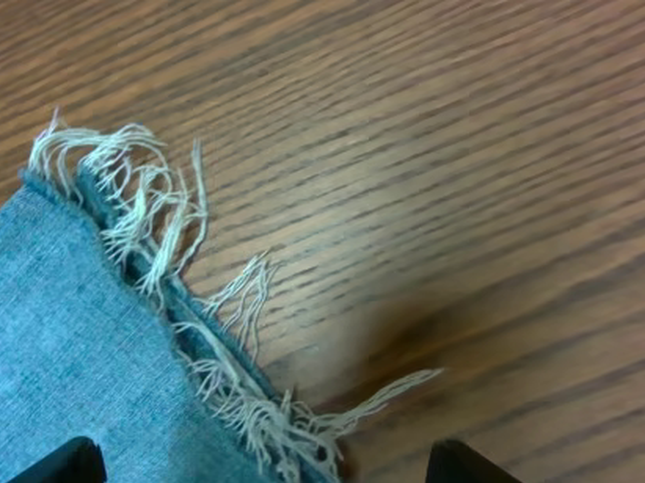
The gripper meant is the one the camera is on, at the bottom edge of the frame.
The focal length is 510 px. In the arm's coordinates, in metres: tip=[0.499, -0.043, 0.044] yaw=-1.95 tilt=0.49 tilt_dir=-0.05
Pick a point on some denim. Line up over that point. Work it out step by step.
Denim: at (19, 358)
Spot straight below the gripper: (294, 409)
Offset right in the image ≈ -0.089 m
Offset up in the image ≈ 0.012 m
Image right, in the arm's axes = (cos(yaw), sin(yaw)) = (cos(-1.95), sin(-1.95)) = (-0.370, -0.929)
Image up, in the arm's axes = (-sin(yaw), cos(yaw)) = (0.929, -0.370)
Move = offset right × image right + offset up × image up = -0.089 × (-0.370, -0.929) + 0.012 × (0.929, -0.370) = (0.044, 0.078) m
New position = tip + move = (0.499, -0.043) + (0.044, 0.078) = (0.543, 0.035) m
Length of the move = √(0.044² + 0.078²) = 0.090 m
Lined up before moving (within 0.02 m)? 0.090 ≥ 0.02, so no
